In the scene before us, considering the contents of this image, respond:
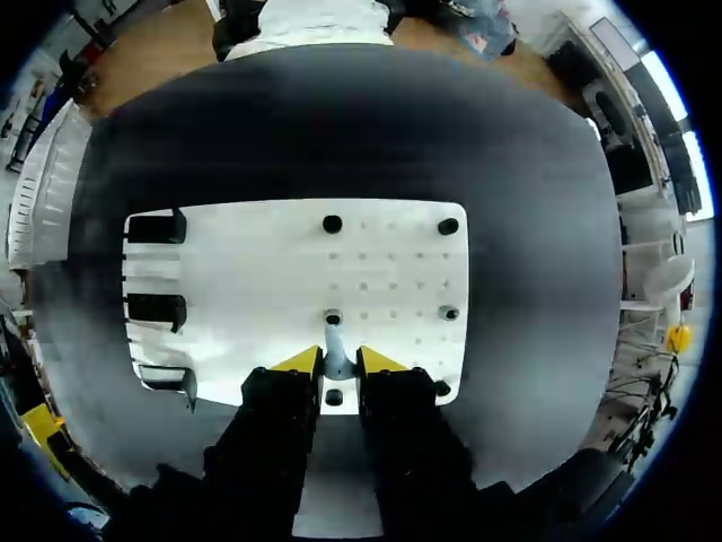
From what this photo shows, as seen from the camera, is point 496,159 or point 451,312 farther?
point 496,159

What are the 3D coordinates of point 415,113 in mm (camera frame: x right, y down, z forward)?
(59, -130, 172)

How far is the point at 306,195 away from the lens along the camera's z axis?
0.165m

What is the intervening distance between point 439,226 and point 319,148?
4.17 inches

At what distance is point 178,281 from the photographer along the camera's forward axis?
0.498 feet

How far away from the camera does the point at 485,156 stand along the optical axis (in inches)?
6.83

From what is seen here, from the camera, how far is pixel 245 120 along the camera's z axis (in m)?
0.165

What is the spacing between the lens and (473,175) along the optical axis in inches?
6.77

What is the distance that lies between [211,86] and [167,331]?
241 millimetres

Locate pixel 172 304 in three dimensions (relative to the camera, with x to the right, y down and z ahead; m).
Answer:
(-0.124, 0.029, 0.134)

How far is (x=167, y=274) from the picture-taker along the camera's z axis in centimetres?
15.1

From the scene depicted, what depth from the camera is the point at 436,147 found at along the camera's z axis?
0.171 meters

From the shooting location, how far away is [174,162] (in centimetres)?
16.2

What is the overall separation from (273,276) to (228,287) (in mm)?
36

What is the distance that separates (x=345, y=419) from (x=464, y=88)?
0.329m
